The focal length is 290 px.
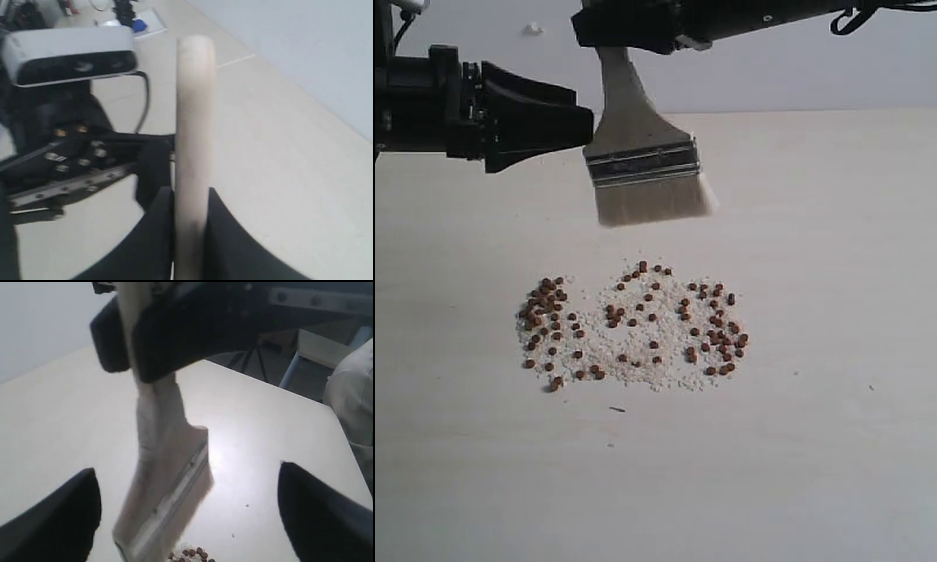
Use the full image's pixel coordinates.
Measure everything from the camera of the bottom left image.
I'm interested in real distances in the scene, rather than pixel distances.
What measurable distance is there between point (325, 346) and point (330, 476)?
1.39 meters

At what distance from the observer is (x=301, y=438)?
0.65 metres

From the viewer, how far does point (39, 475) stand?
37.0 centimetres

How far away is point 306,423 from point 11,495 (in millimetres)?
634

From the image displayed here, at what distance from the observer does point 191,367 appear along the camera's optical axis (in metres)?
0.81

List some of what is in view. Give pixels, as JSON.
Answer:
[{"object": "brush", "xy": [165, 504]}]

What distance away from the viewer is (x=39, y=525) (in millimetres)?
76

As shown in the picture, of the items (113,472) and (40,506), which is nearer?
(40,506)

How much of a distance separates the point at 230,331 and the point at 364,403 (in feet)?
2.64

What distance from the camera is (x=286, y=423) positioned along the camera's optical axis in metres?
0.68

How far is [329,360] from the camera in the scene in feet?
4.80

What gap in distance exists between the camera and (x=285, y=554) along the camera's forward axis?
1.229 feet

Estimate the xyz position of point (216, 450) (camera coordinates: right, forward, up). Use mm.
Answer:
(56, 518, -74)

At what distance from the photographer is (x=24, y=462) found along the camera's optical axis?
0.38 metres

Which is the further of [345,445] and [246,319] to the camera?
[345,445]

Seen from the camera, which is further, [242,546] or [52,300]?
[52,300]

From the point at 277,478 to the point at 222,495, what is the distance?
12.7 cm

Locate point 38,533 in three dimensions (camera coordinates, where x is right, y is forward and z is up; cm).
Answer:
(-3.7, 7.3, -3.2)
